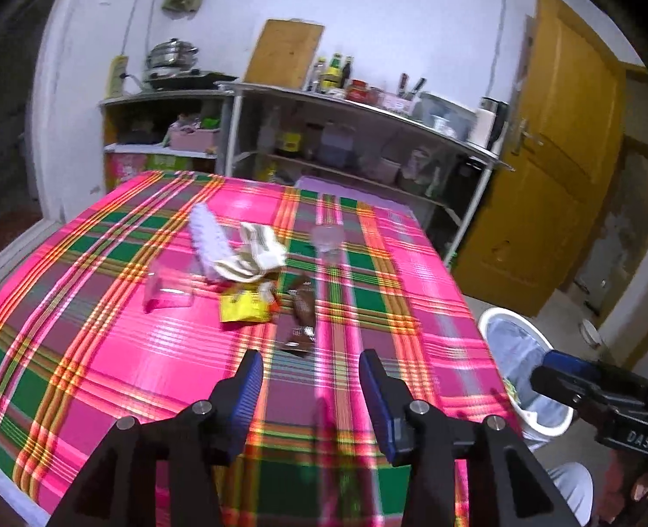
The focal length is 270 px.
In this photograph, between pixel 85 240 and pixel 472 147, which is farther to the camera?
pixel 472 147

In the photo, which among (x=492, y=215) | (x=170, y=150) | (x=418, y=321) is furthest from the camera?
(x=492, y=215)

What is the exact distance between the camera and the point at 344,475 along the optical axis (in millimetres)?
128

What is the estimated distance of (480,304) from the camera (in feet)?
4.289

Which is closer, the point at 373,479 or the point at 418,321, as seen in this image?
the point at 373,479

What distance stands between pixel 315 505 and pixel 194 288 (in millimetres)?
208

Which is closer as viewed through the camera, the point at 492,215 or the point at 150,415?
the point at 150,415

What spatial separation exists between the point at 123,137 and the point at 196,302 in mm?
1314

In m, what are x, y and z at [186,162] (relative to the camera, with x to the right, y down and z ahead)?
(-0.593, -0.456, 1.004)

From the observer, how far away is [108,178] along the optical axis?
0.995 m

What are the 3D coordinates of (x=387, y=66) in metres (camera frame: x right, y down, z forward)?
(0.328, -1.003, 1.055)

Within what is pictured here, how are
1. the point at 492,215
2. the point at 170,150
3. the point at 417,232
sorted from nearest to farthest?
the point at 417,232 < the point at 170,150 < the point at 492,215

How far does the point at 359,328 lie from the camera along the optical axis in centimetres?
24.3

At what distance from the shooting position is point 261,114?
1.142 metres

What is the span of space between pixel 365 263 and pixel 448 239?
3.317ft

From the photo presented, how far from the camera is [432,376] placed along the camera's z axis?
0.691ft

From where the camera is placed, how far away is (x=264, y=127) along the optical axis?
113.3 cm

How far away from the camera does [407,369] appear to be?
8.40 inches

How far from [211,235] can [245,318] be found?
0.324ft

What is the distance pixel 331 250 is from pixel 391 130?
117.6cm

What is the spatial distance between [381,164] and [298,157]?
1.307 feet

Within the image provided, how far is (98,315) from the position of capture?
0.558 ft

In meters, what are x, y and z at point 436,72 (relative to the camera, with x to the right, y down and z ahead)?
(0.593, -1.010, 1.037)
